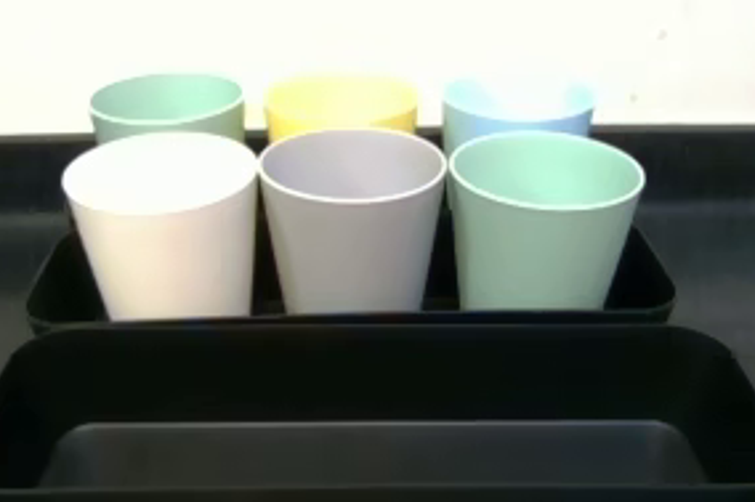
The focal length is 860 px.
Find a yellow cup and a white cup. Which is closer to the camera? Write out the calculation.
Yellow cup: at (317, 102), depth ≈ 42.3 cm
White cup: at (163, 184), depth ≈ 34.0 cm
Comparison: 34.0 < 42.3
Answer: white cup
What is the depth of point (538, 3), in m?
0.45
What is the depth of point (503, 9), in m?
0.45
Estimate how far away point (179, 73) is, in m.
0.43
